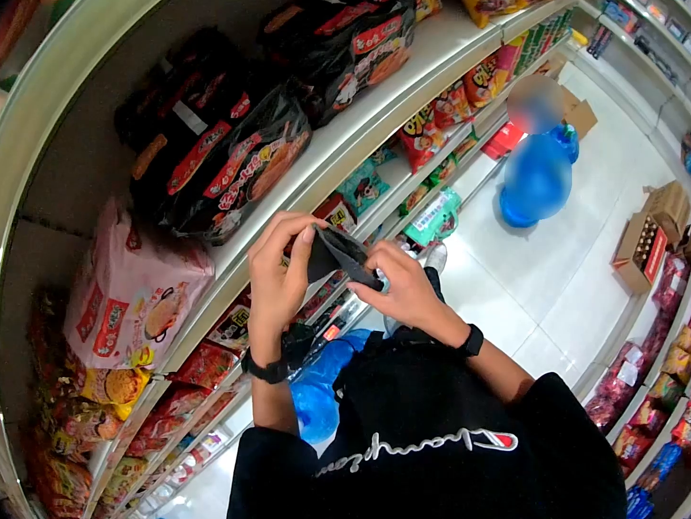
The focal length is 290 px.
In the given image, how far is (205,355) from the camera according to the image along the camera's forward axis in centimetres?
63.0

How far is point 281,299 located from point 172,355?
252 mm

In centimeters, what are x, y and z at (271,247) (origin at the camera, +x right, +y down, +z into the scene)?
(-7.2, -1.2, 27.8)

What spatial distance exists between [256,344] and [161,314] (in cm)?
13.4

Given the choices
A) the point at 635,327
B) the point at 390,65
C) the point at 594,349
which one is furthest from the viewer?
the point at 594,349

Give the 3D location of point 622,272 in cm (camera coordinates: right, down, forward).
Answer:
(136.0, 6.8, 95.0)

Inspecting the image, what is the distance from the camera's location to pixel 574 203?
1.15 m

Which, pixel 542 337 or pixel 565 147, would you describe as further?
pixel 542 337

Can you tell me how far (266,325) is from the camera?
0.31 m

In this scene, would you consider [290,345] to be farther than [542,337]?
No

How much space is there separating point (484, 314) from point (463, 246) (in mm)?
350

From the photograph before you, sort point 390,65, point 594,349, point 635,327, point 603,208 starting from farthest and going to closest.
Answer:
point 603,208 > point 594,349 > point 635,327 > point 390,65

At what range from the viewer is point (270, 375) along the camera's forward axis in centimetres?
33.3

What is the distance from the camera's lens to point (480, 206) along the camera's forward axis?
4.264 ft

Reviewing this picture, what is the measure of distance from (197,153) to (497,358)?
1.456ft

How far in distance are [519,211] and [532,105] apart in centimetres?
57.0

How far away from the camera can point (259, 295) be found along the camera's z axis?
0.959ft

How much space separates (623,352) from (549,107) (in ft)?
4.08

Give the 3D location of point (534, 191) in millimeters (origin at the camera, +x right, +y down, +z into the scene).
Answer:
(794, -289, 1024)

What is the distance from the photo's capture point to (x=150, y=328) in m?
0.31

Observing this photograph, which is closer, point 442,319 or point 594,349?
point 442,319

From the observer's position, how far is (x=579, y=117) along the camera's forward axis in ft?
3.31

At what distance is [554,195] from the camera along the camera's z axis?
3.160ft
